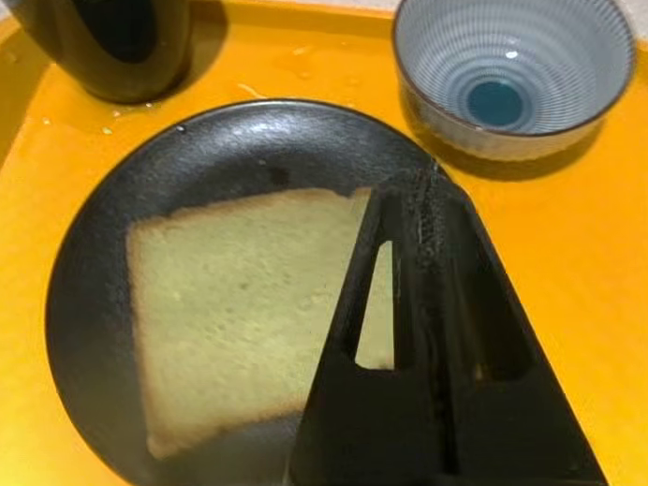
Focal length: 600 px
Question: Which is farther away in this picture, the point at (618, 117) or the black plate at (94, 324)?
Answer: point at (618, 117)

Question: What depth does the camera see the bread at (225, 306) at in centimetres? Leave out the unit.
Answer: 26.1

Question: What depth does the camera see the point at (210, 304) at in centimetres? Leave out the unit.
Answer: 26.2

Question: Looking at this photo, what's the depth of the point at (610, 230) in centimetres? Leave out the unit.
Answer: 29.3

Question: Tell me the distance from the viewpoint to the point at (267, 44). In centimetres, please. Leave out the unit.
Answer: 35.4

